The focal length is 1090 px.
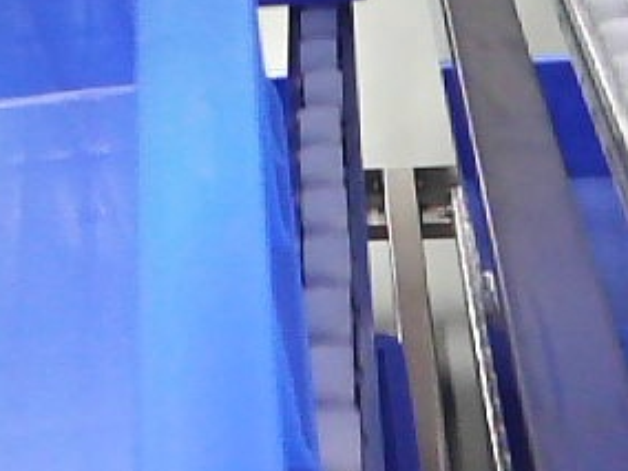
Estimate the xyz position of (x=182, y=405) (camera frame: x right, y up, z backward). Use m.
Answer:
(-0.014, -0.019, -0.120)

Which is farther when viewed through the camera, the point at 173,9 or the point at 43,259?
the point at 43,259

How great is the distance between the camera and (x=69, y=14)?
313mm

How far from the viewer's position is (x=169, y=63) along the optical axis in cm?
15.9

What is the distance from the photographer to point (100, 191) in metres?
0.33

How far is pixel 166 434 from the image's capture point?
117 millimetres

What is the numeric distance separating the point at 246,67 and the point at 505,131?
0.40 metres

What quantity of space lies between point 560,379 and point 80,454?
0.649 feet

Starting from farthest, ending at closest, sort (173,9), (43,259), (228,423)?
(43,259)
(173,9)
(228,423)

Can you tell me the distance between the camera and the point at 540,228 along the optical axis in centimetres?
47.9

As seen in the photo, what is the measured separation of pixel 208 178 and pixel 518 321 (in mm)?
302

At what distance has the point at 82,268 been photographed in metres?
0.31

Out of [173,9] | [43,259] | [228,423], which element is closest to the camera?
[228,423]

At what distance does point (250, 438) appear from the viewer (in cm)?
11.7

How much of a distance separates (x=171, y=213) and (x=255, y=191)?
0.01 meters

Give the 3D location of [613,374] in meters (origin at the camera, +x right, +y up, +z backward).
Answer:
(0.108, -0.051, -0.408)

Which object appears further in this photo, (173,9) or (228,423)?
(173,9)

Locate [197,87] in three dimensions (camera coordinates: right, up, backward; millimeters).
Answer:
(-17, 21, -156)

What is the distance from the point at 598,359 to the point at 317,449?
0.12 meters

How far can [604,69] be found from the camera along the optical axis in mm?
592

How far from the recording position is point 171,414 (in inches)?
4.67

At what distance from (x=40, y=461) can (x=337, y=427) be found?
0.14 metres
